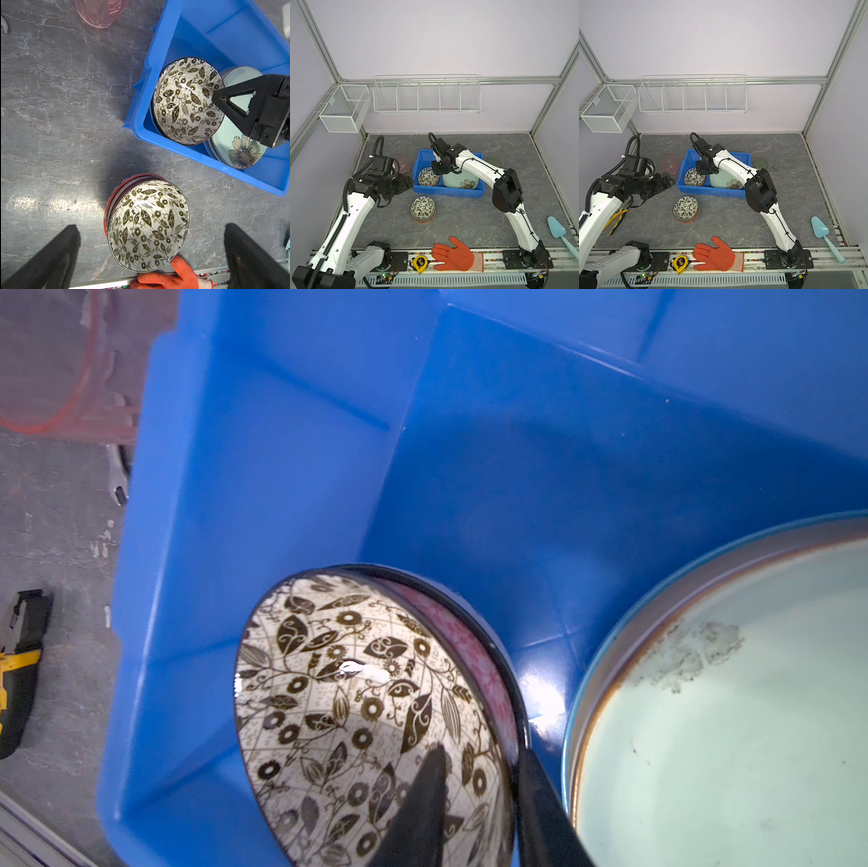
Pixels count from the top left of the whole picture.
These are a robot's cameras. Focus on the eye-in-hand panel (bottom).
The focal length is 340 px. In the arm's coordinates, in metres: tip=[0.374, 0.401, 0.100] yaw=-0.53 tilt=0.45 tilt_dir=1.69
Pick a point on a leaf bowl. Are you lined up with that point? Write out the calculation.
Leaf bowl: pixel (357, 702)
Where the gripper would land: (519, 664)
Error right in the image ≈ -0.064 m
Error up in the image ≈ -0.008 m
Image right, in the arm's axes = (cos(yaw), sin(yaw)) = (cos(-0.53), sin(-0.53)) = (0.863, -0.506)
Image up, in the arm's axes = (-sin(yaw), cos(yaw)) = (0.506, 0.863)
Move = error right · image right + error up · image up = -0.064 · (0.863, -0.506) + (-0.008) · (0.506, 0.863) = (-0.059, 0.025) m
Target = tip + move = (0.374, 0.401) + (-0.059, 0.025) = (0.315, 0.426) m
Length of the move = √((-0.059)² + 0.025²) = 0.064 m
Lined up (within 0.02 m)? 0.064 ≥ 0.02, so no
